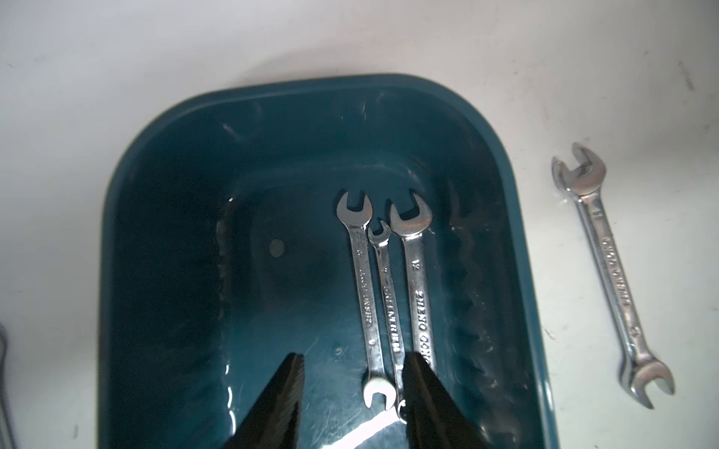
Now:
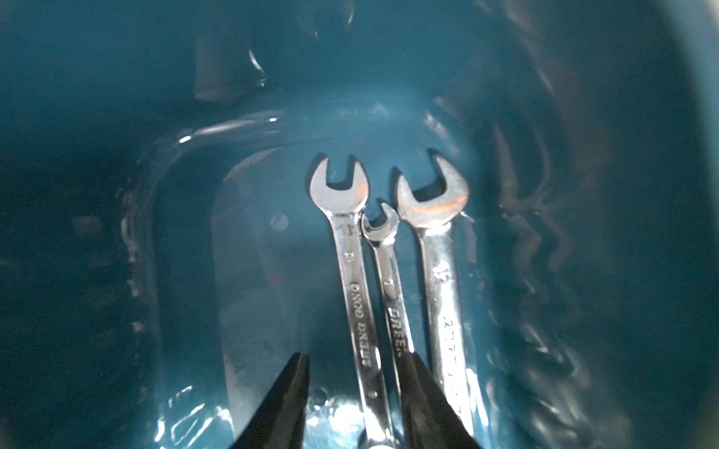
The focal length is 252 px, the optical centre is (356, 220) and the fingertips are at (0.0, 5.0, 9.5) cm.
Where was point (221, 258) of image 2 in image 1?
[276, 253]
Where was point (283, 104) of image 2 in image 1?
[321, 160]
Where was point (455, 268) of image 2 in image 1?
[424, 261]
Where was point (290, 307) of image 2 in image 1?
[319, 285]
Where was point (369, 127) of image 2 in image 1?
[373, 174]
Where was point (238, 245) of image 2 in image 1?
[287, 244]
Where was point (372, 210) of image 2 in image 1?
[374, 224]
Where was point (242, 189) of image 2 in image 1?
[291, 209]
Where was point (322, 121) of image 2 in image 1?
[344, 169]
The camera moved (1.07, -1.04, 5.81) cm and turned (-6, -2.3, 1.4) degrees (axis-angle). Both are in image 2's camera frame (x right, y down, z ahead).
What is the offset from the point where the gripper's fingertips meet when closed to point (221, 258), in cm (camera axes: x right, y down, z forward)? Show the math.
Same point in image 1: (276, 253)
Lens distortion: small
Without the rotation = (276, 253) rotated by (6, 2.3, -1.4) degrees = (288, 228)
Disparity in x = 288 − 221 = 67 px
Pixels from centre = 288 − 356 = -68 px
Depth = (focal length × move right − pixels from centre × move ahead) / disparity = (252 × 1.07 − (-68) × 5.81) / 67 = (269.64 − (-395.08)) / 67 = 664.72 / 67 = 9.9 cm
Right of the camera = (x − centre x) × depth / focal length = (221 − 356) × 9.9 / 252 = -5.3 cm
Down from the camera = (y − centre y) × depth / focal length = (258 − 220) × 9.9 / 252 = 1.5 cm
Offset = (right, down, depth) − fingertips = (-5.3, 1.5, 9.9) − (0.0, 5.0, 9.5) = (-5.3, -3.5, 0.4) cm
Between the fingers? no
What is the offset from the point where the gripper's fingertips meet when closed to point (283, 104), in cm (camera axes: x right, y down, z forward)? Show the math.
Same point in image 1: (321, 160)
Lens distortion: small
Without the rotation = (321, 160) rotated by (6, 2.3, -1.4) degrees = (329, 132)
Disparity in x = 329 − 283 = 46 px
Pixels from centre = 329 − 356 = -27 px
Depth = (focal length × move right − pixels from centre × move ahead) / disparity = (252 × 1.07 − (-27) × 5.81) / 46 = (269.64 − (-156.87)) / 46 = 426.51 / 46 = 9.3 cm
Right of the camera ≈ -2.7 cm
Down from the camera ≈ -4.0 cm
Offset = (right, down, depth) − fingertips = (-2.7, -4.0, 9.3) − (0.0, 5.0, 9.5) = (-2.7, -9.0, -0.2) cm
Between the fingers? no
